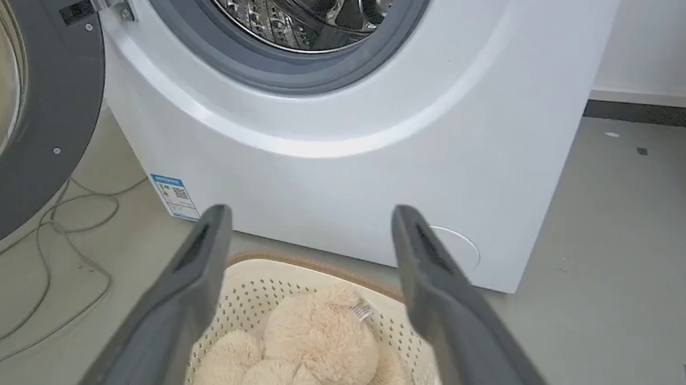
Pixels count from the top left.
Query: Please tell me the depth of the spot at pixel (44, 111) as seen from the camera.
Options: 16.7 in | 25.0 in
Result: 16.7 in
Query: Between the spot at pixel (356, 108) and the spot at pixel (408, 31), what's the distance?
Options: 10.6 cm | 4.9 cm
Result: 10.6 cm
